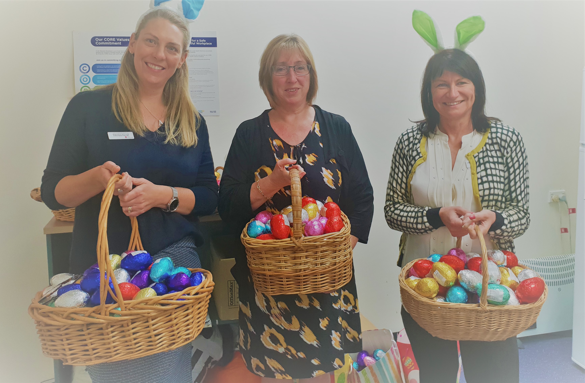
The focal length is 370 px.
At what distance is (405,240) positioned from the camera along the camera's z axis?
1.71 m

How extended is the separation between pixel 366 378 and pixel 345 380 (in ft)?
0.32

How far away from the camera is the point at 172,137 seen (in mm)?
1353

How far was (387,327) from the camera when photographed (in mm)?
1775

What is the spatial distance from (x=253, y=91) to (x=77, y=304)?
969 millimetres

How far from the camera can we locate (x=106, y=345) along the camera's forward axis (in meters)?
1.01

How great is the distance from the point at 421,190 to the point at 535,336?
1061mm

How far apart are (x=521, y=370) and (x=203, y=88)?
6.46 ft

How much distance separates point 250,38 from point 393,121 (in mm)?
725

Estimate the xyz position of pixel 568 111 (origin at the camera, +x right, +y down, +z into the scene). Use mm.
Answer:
(1339, -387, 1815)

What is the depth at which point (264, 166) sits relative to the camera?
1.48 meters

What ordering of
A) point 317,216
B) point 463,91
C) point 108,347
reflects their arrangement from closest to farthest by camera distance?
1. point 108,347
2. point 317,216
3. point 463,91

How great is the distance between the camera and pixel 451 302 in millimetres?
1308

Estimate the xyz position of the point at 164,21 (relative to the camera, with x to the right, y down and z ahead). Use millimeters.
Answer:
(-462, -614, 1352)

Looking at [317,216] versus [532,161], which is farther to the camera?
[532,161]

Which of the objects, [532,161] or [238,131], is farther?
[532,161]

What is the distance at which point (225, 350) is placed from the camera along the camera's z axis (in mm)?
1578

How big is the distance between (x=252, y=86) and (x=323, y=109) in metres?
0.31

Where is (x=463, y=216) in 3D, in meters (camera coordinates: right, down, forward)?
(0.72, 0.10, 1.57)

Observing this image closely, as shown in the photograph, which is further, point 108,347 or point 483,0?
point 483,0

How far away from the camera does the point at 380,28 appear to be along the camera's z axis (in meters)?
1.67

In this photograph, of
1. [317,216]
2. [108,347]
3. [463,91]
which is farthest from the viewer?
[463,91]

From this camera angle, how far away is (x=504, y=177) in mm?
1570
